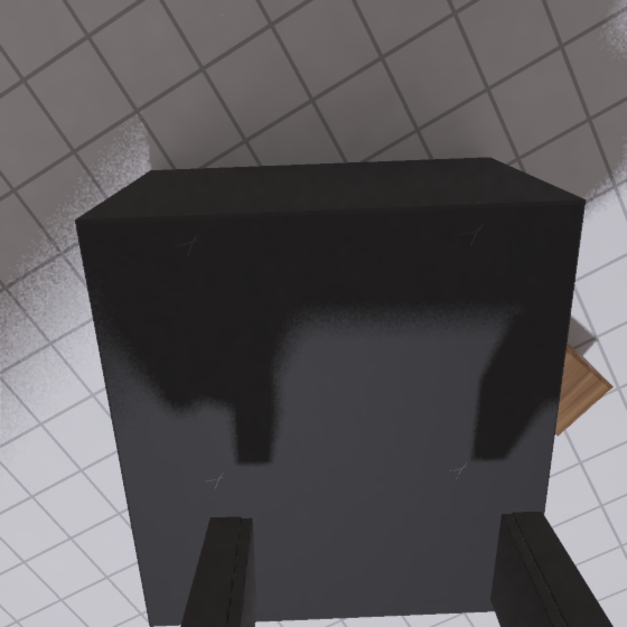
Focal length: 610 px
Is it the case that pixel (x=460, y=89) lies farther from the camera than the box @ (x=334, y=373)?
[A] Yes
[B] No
[A] Yes
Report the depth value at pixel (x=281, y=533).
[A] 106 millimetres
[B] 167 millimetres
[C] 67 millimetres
[B] 167 millimetres
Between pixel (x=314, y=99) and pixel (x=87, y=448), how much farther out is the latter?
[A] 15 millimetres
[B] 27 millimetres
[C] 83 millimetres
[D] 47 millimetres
[D] 47 millimetres
